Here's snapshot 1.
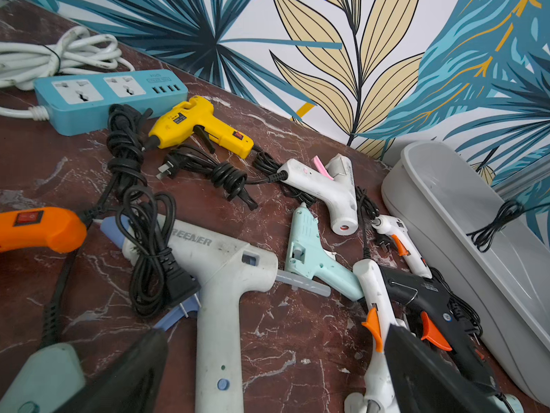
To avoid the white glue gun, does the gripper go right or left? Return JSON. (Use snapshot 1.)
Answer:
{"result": "left"}
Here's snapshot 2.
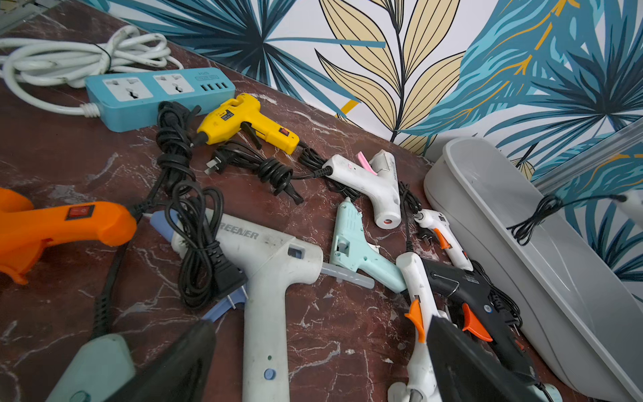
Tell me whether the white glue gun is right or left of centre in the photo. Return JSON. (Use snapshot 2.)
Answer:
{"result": "right"}
